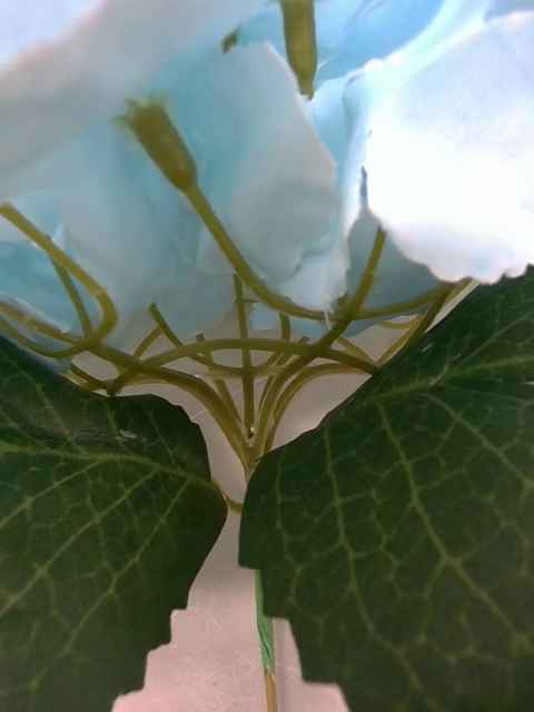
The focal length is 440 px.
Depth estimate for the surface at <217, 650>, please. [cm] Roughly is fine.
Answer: About 12 centimeters
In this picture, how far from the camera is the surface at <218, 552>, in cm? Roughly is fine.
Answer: About 12 centimeters
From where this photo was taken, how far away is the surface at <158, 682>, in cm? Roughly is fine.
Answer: About 12 centimeters
